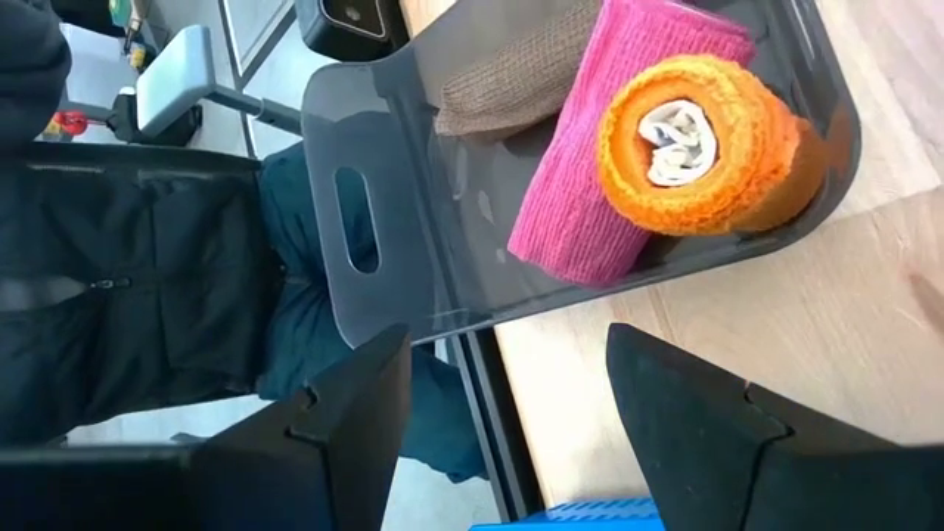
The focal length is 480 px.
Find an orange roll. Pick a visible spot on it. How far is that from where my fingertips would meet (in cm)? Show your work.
Where the fingertips would meet: at (517, 344), depth ~ 10.9 cm
Orange roll: at (693, 145), depth ~ 9.8 cm
Forward = object depth - fingertip depth = 9.8 - 10.9 = -1.1 cm
Right of the fingertips ~ 3.5 cm
Down from the fingertips ~ -4.3 cm
Total distance = sqrt(forward**2 + right**2 + down**2) = sqrt((-1.1)**2 + 3.5**2 + (-4.3)**2) = 5.7 cm
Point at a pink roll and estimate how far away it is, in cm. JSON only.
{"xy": [581, 185], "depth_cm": 16.2}
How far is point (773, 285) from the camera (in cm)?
17.6
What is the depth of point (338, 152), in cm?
23.7
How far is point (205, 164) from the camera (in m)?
0.754
